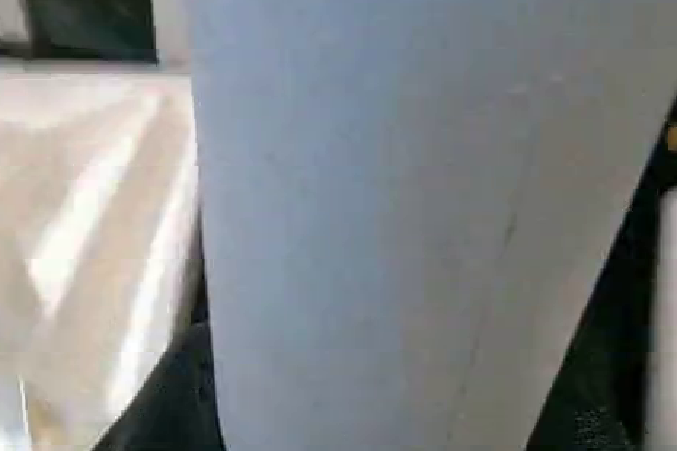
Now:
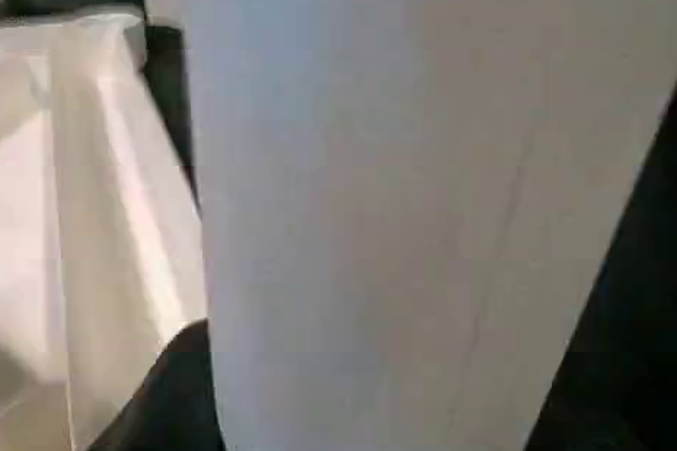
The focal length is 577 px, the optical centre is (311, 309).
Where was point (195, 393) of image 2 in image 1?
on the gripper
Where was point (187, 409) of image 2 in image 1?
on the gripper
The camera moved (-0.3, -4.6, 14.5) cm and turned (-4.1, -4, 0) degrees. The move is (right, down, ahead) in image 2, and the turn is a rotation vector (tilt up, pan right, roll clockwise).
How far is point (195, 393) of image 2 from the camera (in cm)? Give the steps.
Match in image 1: it moves with the camera, so can't triangulate
Estimated depth ≈ 7.8 cm
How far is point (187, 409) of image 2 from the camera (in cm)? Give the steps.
Match in image 1: it moves with the camera, so can't triangulate
Estimated depth ≈ 7.5 cm
